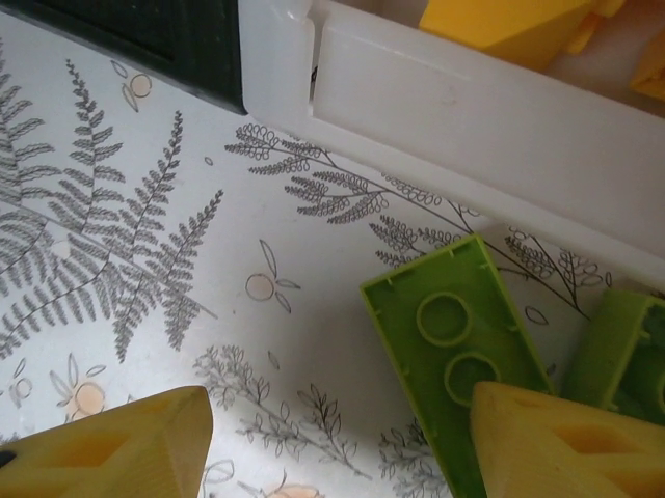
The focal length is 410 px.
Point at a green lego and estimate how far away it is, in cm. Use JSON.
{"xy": [447, 319], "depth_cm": 10.0}
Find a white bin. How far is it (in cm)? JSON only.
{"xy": [557, 160], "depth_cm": 6.9}
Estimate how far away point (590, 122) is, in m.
0.064
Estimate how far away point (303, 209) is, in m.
0.116
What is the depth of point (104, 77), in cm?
12.7
